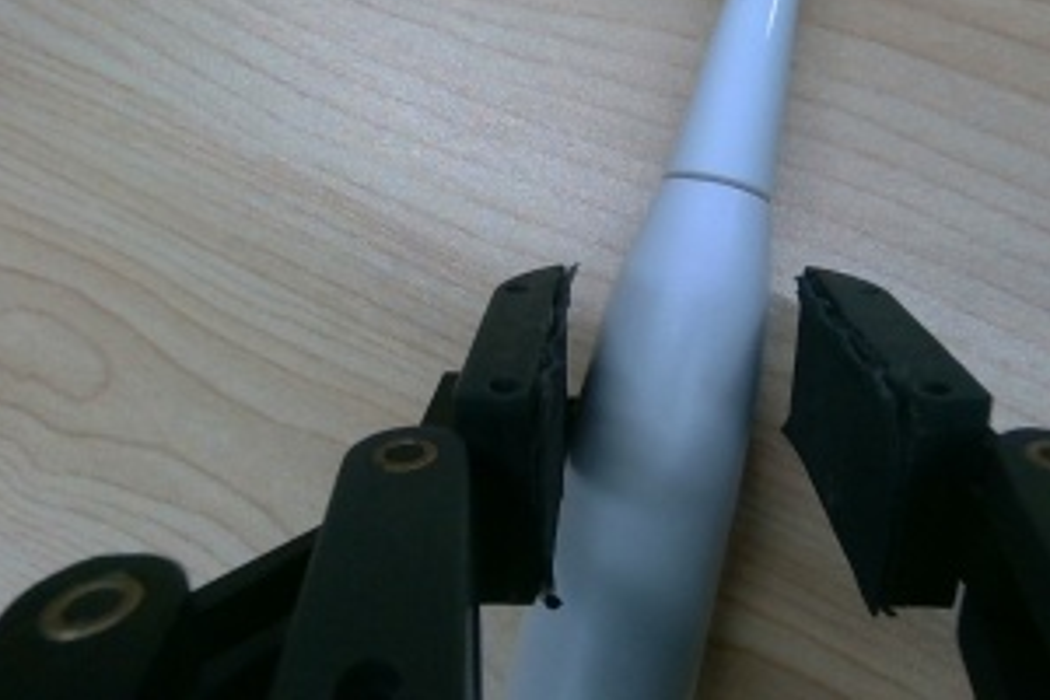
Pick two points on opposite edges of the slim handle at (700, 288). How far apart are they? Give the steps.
Physical span ≈ 1.7 cm
Endpoints: (623, 269), (766, 305)
Span in pixels = √((766 − 623)² + (305 − 269)²) = 147 px
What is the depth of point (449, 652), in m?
0.048
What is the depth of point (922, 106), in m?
0.121
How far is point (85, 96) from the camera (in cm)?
13.5
